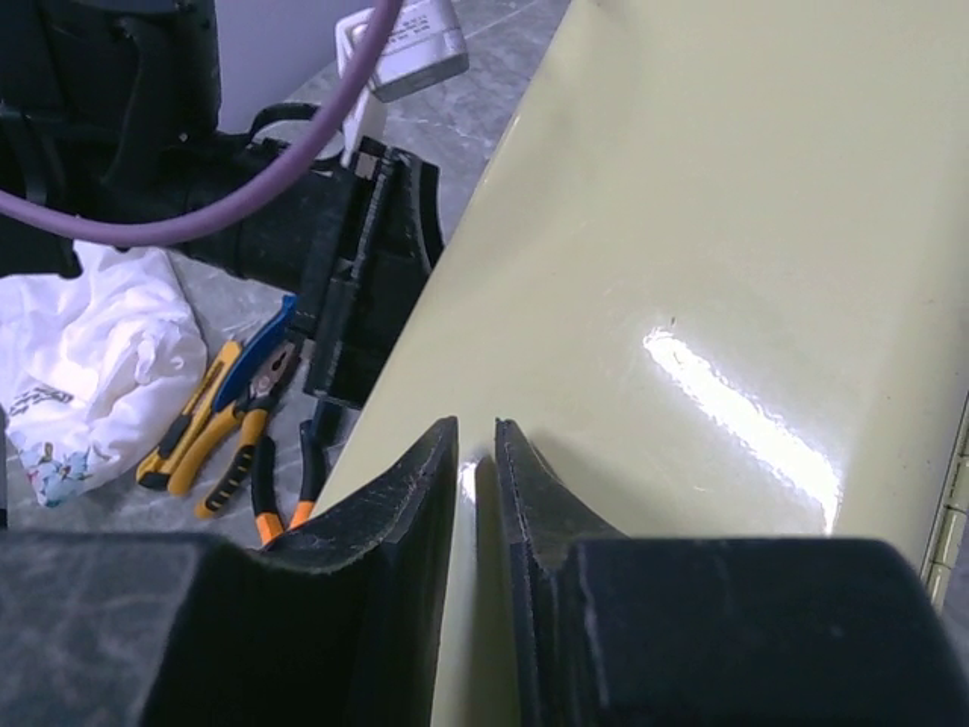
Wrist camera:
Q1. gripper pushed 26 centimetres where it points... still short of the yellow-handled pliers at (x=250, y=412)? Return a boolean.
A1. false

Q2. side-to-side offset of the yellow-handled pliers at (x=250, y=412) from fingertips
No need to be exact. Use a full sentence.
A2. Relative to the jaws, the side-to-side position of the yellow-handled pliers at (x=250, y=412) is 18 centimetres to the left.

